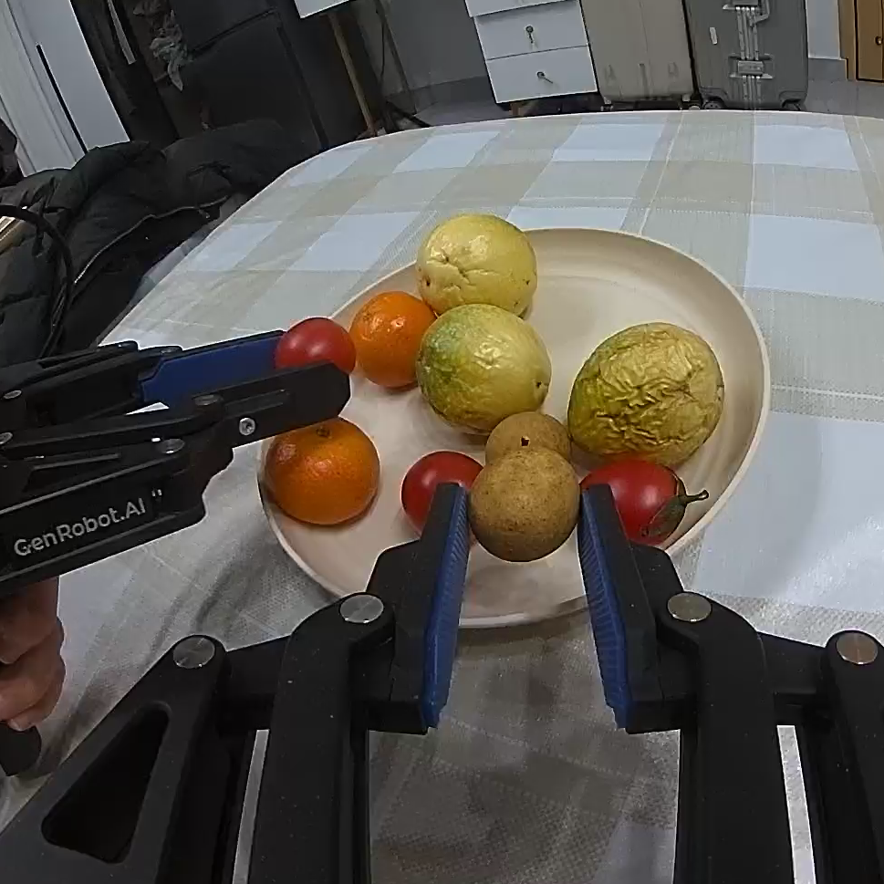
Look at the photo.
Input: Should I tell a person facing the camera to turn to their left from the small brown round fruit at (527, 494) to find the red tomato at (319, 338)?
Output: no
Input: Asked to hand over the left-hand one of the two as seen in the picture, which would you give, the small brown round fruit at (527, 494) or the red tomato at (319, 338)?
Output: the red tomato
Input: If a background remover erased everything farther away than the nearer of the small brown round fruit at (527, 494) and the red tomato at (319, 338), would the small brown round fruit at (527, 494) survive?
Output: yes
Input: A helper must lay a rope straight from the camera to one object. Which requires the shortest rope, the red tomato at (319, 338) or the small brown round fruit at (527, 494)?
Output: the small brown round fruit
